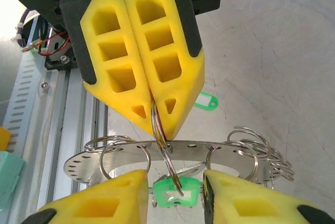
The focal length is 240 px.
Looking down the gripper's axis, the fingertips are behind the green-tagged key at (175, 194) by 0.8cm.
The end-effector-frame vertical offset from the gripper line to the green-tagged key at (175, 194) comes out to 1.5cm down.
